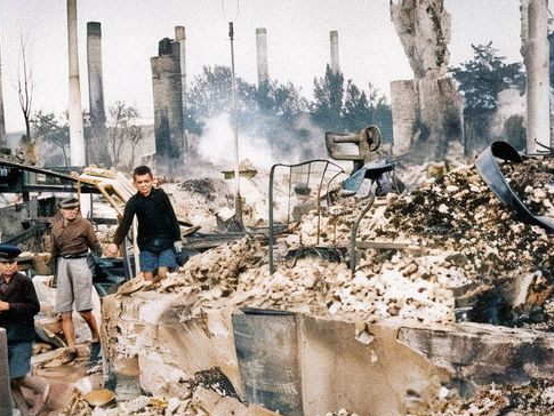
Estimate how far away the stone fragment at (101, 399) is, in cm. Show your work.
Edge pixels: (84, 399), (115, 394)
Real span ≈ 27.1 cm
Span in the image = sqrt((115 - 84)^2 + (399 - 394)^2) = 31 px
Focal length ≈ 630 px
Distance = focal length * real span / span in the image = 630 * 27.1 / 31 = 550.7 cm
